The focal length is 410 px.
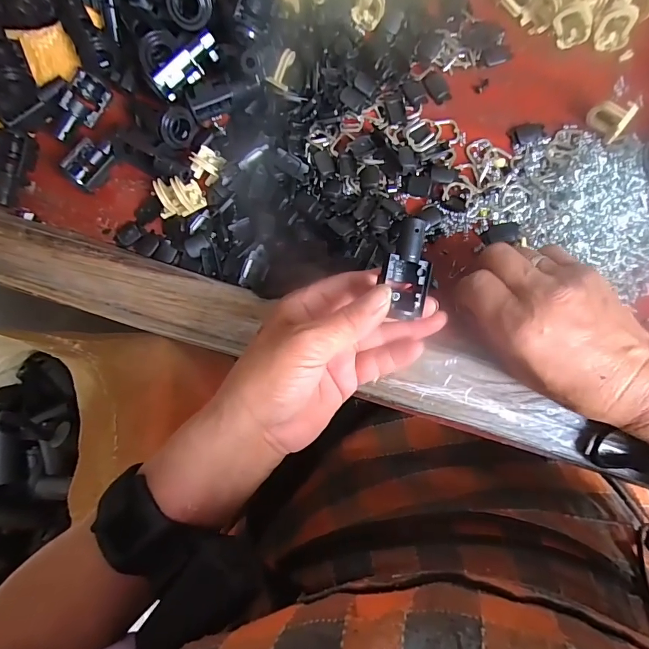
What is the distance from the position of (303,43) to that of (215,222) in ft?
0.47

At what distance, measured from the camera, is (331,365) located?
0.23 meters

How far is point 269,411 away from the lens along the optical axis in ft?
0.65

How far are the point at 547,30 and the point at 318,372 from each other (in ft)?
0.98

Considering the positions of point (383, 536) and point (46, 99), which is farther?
point (46, 99)

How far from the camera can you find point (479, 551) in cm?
23.3

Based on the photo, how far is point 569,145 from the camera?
0.925 ft

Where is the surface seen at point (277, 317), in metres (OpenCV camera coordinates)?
(-0.025, -0.004, 0.220)

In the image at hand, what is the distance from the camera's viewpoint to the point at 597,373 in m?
0.20

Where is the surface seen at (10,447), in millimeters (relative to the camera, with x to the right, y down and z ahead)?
(-383, 150, 507)

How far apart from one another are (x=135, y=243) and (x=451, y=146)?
0.23 meters

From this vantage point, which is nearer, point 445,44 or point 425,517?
point 425,517

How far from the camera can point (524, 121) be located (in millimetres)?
290

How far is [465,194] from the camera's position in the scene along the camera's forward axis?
281 millimetres

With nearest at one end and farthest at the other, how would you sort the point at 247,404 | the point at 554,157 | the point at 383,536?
the point at 247,404 → the point at 383,536 → the point at 554,157

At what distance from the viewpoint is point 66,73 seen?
0.31 m

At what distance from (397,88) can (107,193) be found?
22.6 cm

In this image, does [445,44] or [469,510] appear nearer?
[469,510]

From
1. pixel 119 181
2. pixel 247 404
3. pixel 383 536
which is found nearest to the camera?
pixel 247 404

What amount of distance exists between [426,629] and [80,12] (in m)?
0.41

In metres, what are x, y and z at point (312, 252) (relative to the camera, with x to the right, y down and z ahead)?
(-0.008, -0.048, 0.277)

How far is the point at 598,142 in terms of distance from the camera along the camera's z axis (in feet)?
0.92

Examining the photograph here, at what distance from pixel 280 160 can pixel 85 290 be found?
158 mm
